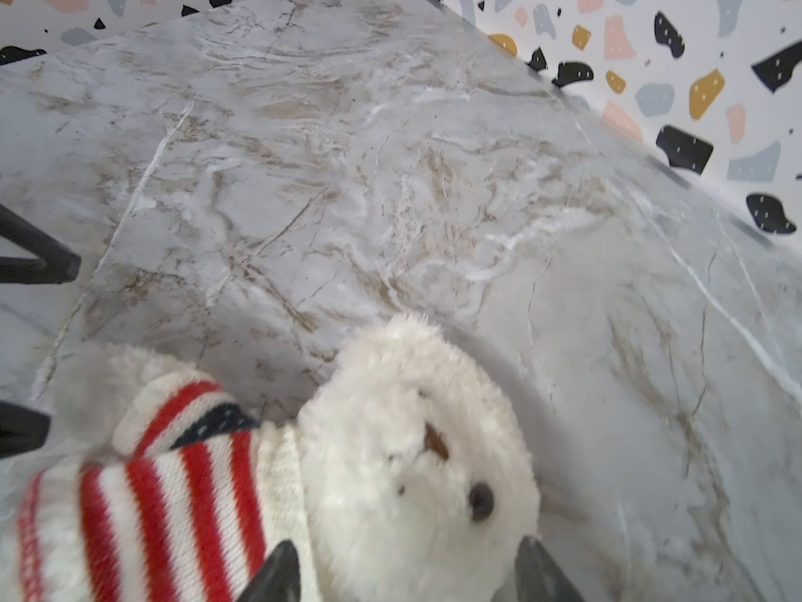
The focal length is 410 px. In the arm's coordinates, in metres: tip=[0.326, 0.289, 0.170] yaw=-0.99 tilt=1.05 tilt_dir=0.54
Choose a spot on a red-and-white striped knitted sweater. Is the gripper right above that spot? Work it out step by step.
Red-and-white striped knitted sweater: at (161, 521)
Spot straight below the gripper: (391, 581)
Gap right in the image ≈ -0.082 m
Gap up in the image ≈ 0.017 m
Image right, in the arm's axes = (cos(yaw), sin(yaw)) = (cos(-0.99), sin(-0.99)) = (0.549, -0.836)
Image up, in the arm's axes = (-sin(yaw), cos(yaw)) = (0.836, 0.549)
Move = gap right · image right + gap up · image up = -0.082 · (0.549, -0.836) + 0.017 · (0.836, 0.549) = (-0.031, 0.078) m
New position = tip + move = (0.326, 0.289) + (-0.031, 0.078) = (0.295, 0.367) m
Length of the move = √((-0.031)² + 0.078²) = 0.084 m
Lined up (within 0.02 m)? 0.084 ≥ 0.02, so no
